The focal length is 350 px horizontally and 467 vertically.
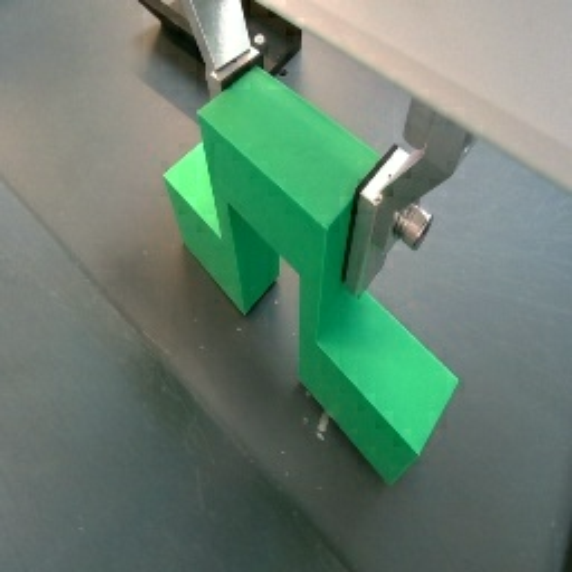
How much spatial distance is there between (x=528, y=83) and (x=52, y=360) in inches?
6.88

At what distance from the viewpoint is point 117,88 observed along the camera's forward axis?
0.944 feet

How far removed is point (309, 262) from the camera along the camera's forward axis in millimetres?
121

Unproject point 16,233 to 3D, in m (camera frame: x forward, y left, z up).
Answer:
(0.201, 0.153, 0.023)

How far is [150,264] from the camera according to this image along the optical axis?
22.2 cm

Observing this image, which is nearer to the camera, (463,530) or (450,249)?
(463,530)

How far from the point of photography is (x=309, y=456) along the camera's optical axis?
0.587 feet

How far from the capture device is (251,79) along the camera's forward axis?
13.7cm

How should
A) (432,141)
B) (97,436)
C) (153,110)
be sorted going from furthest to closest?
(153,110) > (97,436) > (432,141)

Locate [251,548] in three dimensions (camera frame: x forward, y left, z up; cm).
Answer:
(13.3, 1.1, -7.6)

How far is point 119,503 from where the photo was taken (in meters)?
0.121

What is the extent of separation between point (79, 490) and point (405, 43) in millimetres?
138

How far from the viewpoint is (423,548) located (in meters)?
0.164

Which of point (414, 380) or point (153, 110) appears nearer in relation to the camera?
point (414, 380)

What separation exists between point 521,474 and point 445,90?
17.6cm

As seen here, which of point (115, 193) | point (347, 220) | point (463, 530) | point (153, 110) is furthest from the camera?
point (153, 110)

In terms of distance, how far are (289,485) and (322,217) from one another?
0.372 feet

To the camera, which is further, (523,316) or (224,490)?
(523,316)

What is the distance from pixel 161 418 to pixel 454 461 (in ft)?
0.484

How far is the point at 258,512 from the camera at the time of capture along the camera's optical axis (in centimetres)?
14.5

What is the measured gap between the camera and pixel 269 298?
0.214 metres

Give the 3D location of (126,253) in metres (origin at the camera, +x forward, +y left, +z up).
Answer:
(0.225, 0.099, 0.016)

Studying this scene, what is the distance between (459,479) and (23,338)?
212 mm
